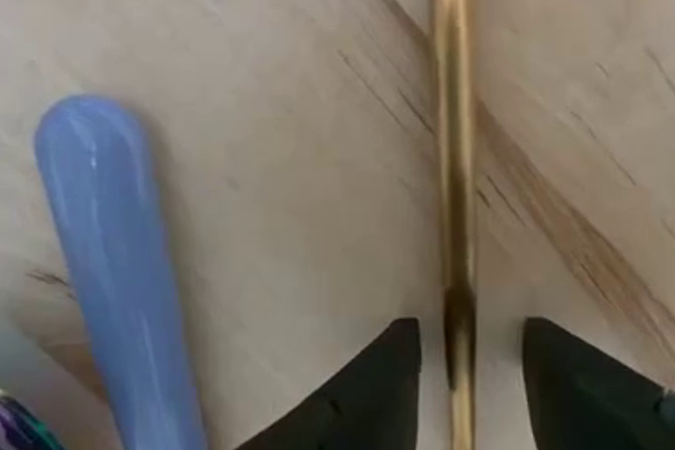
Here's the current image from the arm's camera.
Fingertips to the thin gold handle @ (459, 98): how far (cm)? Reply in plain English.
The gap is 4.5 cm.
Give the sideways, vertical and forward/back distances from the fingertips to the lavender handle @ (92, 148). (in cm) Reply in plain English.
You'd move 6.4 cm left, 3.7 cm up and 0.4 cm back.
